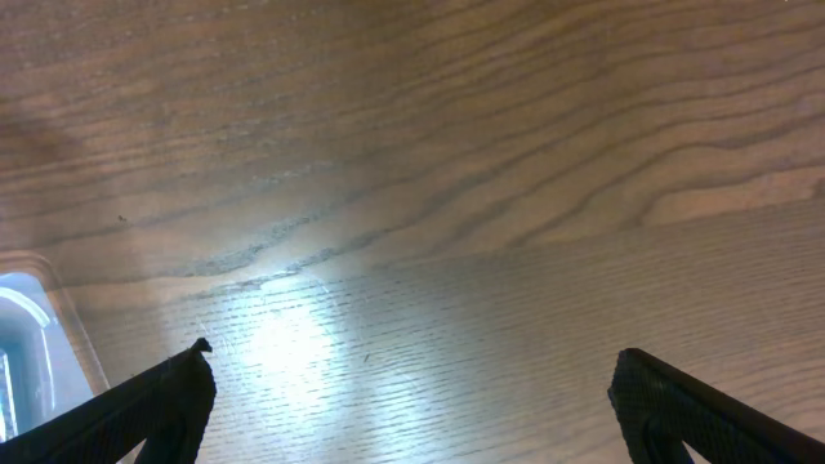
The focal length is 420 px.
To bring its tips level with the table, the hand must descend 14.4cm.
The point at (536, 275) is 0.0cm above the table.
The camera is 22.4cm above the table.
